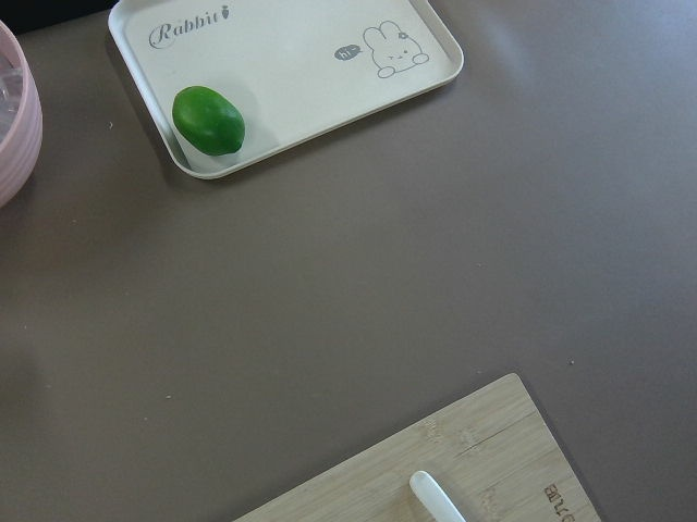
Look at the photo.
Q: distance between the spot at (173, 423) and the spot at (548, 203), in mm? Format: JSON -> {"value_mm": 363}
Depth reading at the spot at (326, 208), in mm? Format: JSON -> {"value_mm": 438}
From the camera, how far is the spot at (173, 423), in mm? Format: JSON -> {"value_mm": 373}
